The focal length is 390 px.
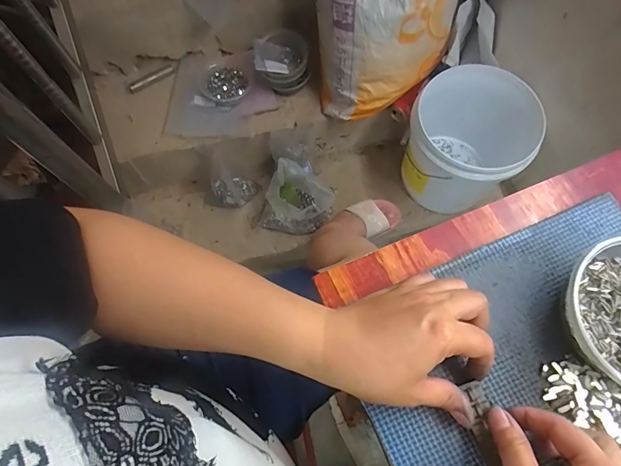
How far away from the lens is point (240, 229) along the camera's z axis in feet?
3.520

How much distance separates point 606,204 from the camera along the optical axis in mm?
352

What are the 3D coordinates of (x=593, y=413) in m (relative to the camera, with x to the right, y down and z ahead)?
(0.210, 0.134, 0.291)

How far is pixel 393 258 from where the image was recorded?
34.1cm

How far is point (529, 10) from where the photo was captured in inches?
32.98

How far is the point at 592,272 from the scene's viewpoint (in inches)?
12.14

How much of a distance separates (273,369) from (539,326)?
0.886ft

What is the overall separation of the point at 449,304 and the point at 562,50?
746 millimetres

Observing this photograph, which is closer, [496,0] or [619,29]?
[619,29]

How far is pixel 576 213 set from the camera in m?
0.347

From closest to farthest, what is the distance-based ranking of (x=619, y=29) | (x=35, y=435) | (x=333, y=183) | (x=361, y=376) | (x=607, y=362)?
(x=35, y=435) → (x=361, y=376) → (x=607, y=362) → (x=619, y=29) → (x=333, y=183)

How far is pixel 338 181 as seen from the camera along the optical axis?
111.8 centimetres

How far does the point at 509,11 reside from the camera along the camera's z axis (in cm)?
89.7

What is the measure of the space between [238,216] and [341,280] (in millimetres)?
773

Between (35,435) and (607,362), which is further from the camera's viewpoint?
(607,362)

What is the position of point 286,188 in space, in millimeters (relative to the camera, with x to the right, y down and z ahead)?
(-61, -112, 990)

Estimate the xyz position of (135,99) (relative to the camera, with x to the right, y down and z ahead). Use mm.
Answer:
(-457, -350, 1023)

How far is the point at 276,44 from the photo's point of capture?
0.914 m

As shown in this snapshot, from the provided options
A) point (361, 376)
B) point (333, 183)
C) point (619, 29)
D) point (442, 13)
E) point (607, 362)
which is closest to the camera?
point (361, 376)

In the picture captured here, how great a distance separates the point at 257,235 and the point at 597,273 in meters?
0.829

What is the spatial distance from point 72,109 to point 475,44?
0.897 meters

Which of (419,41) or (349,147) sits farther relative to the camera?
(349,147)

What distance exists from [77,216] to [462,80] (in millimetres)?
890
